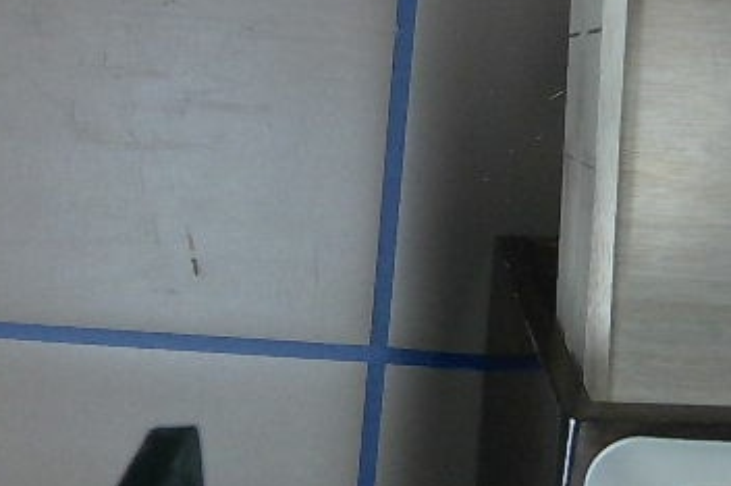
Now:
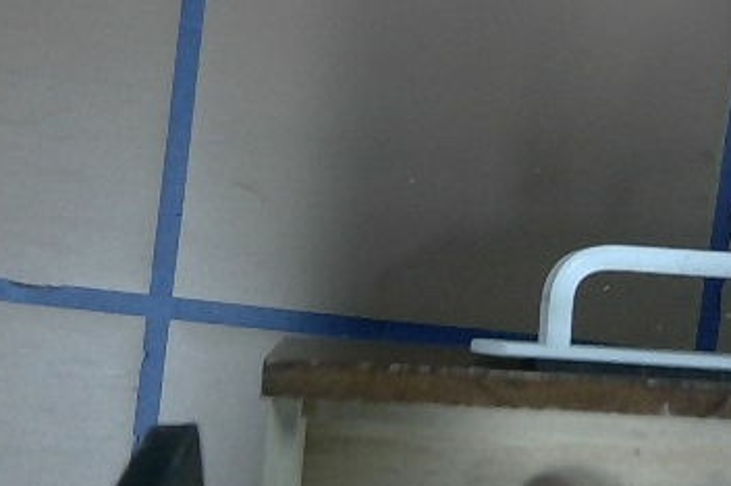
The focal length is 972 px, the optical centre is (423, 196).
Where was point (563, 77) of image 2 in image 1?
out of view
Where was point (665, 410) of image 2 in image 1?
out of view
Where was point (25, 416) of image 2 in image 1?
[304, 12]
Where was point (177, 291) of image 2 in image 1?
out of view
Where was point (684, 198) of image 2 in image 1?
out of view
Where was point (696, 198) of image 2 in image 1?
out of view
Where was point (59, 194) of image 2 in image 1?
out of view
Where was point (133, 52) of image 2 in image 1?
out of view
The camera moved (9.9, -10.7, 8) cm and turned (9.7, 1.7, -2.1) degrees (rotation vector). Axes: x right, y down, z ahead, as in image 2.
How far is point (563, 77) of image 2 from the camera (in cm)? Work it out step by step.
Same point in image 1: out of view, so can't triangulate
Depth ~ 42.1 cm
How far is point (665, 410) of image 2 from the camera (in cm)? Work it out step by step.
Same point in image 1: out of view, so can't triangulate
Depth ~ 25.7 cm
